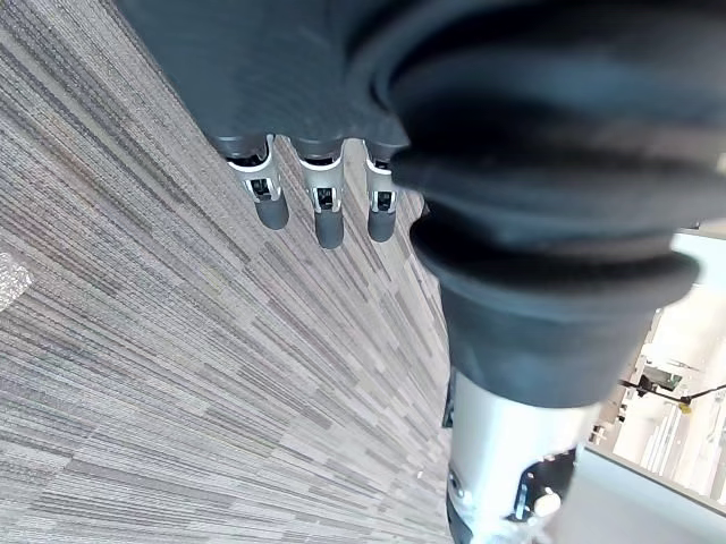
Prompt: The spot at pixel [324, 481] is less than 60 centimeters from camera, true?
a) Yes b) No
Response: b

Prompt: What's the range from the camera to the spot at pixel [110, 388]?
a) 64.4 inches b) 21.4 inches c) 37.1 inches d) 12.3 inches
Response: b

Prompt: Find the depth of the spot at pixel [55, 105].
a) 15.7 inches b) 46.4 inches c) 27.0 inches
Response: a

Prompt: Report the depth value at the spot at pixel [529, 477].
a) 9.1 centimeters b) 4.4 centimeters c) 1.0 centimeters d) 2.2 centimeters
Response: a

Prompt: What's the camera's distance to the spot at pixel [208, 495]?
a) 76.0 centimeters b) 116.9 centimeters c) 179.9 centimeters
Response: a

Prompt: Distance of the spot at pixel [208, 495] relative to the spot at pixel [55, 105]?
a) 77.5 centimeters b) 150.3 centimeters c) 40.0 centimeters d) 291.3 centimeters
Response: a

